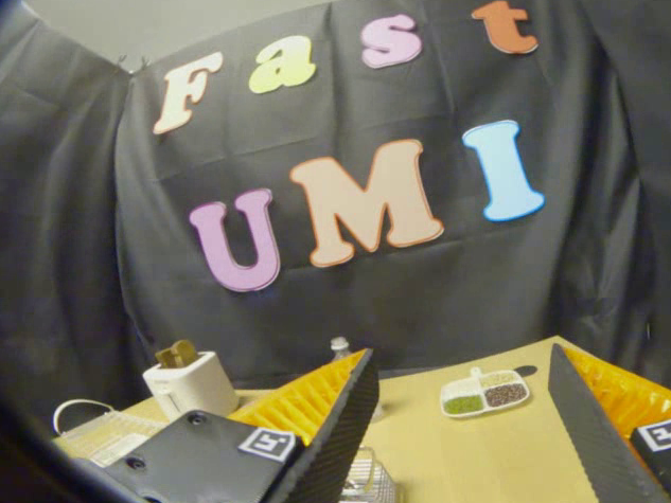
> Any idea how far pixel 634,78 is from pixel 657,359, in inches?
Around 39.7 in.
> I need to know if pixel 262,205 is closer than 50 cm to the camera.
nope
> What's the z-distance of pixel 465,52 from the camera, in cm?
About 91.7 cm from the camera.
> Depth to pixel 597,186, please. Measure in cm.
It's 74.4 cm away.
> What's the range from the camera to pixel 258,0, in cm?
159.0 cm or so.
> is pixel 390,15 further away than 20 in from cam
yep
